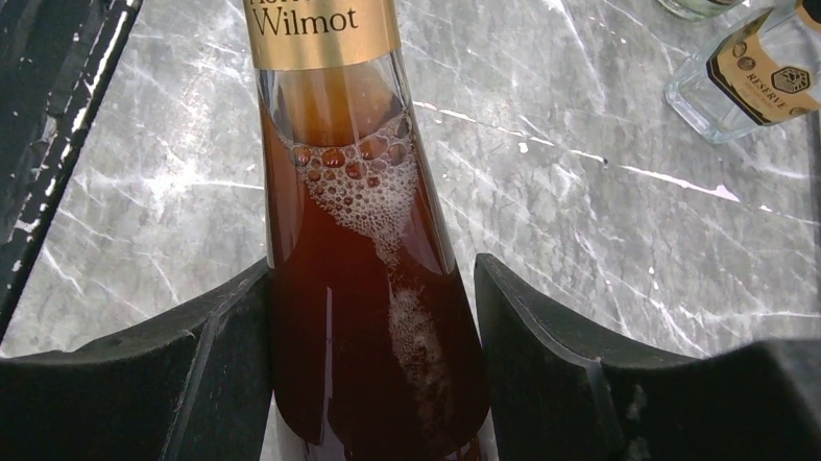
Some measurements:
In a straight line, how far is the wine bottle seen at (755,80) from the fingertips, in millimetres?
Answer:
Approximately 282 millimetres.
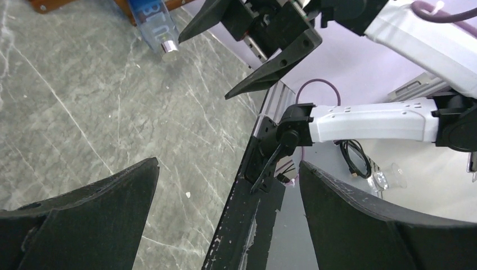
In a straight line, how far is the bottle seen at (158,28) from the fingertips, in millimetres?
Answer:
Approximately 364 millimetres.
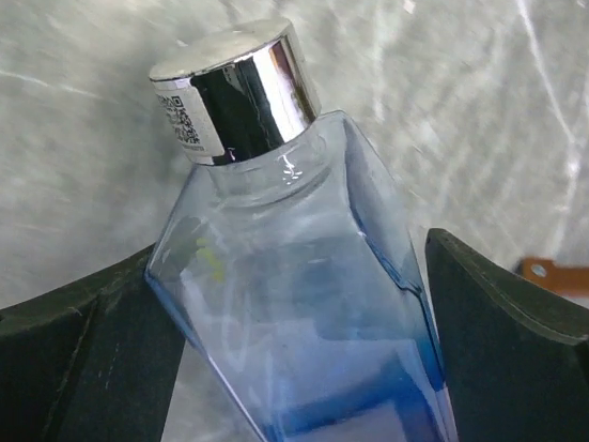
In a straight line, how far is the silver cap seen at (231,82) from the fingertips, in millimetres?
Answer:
Approximately 67 millimetres.
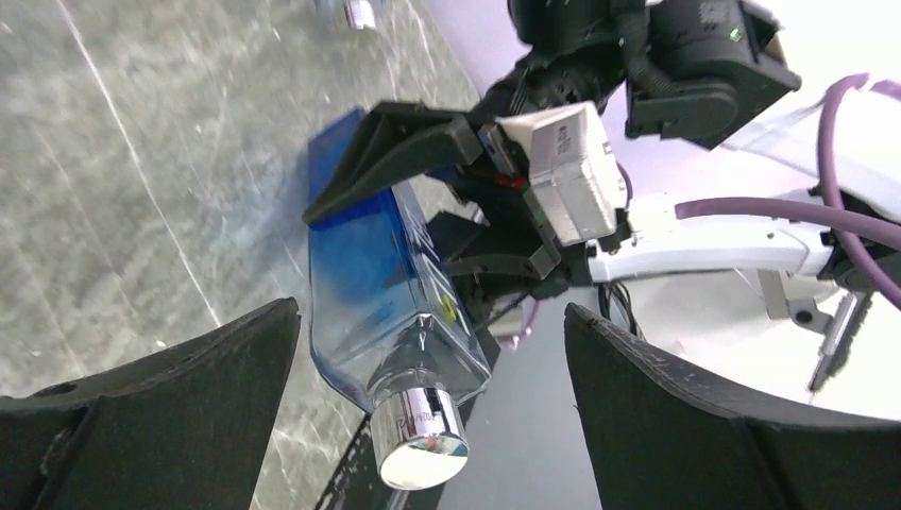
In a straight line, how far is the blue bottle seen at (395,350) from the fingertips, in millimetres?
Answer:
Approximately 34 millimetres.
